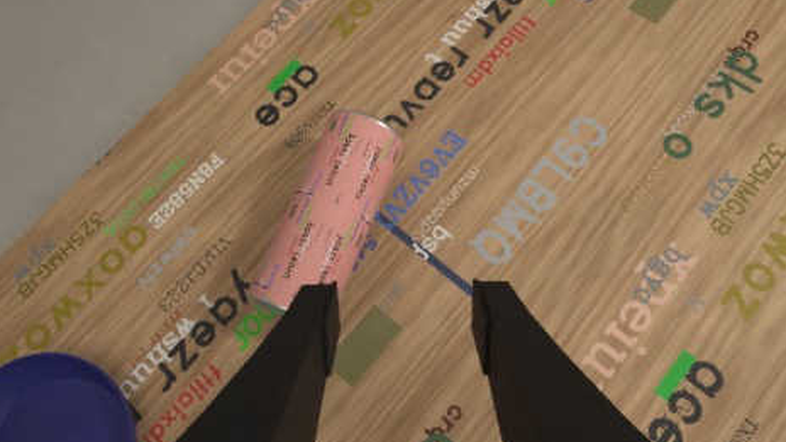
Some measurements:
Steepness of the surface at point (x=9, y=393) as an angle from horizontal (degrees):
51 deg
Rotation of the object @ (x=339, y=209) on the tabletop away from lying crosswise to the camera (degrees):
68 deg
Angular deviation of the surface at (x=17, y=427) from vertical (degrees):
90 deg
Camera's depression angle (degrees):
73 deg
